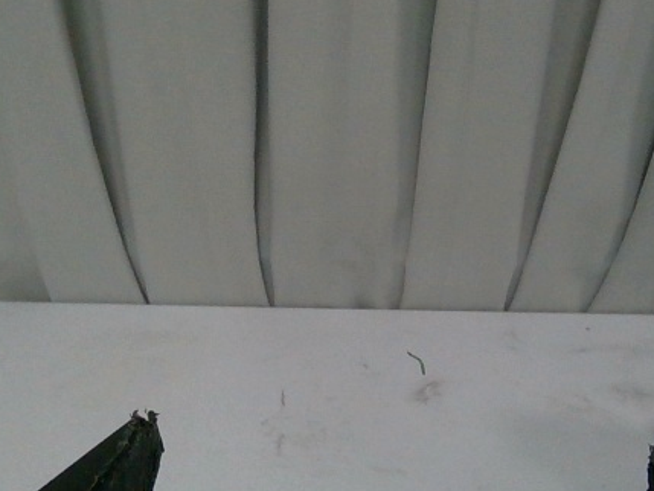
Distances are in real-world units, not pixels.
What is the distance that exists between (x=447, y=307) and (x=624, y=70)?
0.263 m

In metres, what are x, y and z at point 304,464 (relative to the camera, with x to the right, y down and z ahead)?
(-0.016, 0.158, 0.429)

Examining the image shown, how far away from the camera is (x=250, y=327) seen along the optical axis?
1.912 feet

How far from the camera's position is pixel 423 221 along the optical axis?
1.802 ft

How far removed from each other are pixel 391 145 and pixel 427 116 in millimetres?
38

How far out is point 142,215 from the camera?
1.814 ft

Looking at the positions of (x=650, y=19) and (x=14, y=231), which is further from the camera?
(x=14, y=231)

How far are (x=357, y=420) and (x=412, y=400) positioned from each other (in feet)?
0.172

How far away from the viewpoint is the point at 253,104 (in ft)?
1.627

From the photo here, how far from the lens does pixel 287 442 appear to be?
44.9 centimetres

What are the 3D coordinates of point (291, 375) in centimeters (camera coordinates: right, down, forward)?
(-3.0, 11.3, 51.9)

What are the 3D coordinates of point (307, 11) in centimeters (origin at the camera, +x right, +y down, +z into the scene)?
(-1.4, -16.8, 45.3)

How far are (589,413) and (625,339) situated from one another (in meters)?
0.131

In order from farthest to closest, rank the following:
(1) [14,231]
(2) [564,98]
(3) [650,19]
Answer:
(1) [14,231] → (2) [564,98] → (3) [650,19]

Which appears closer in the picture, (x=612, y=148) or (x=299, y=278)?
(x=612, y=148)

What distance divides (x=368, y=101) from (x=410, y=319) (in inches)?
8.74

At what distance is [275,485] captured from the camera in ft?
1.345

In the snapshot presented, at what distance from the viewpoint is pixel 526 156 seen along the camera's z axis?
512 mm

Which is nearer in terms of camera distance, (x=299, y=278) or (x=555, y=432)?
(x=555, y=432)

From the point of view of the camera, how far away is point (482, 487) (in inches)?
16.23

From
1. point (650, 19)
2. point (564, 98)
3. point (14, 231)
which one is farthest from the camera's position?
point (14, 231)

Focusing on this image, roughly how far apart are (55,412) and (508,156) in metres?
0.422

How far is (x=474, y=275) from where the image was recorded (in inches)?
23.08
